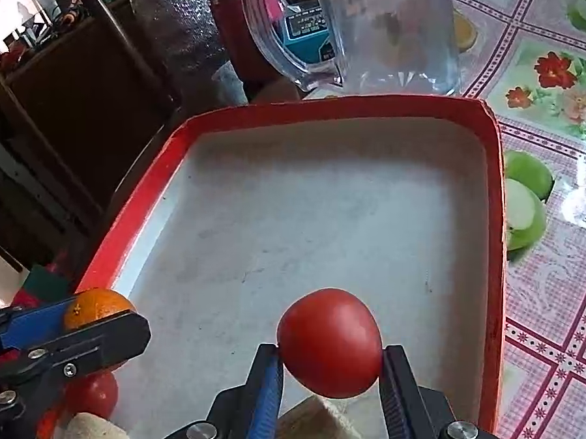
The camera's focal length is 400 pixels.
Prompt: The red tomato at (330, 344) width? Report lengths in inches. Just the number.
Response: 1.3

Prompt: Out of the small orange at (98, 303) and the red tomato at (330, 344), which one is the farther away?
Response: small orange

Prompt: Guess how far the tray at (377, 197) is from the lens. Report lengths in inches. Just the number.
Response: 8.3

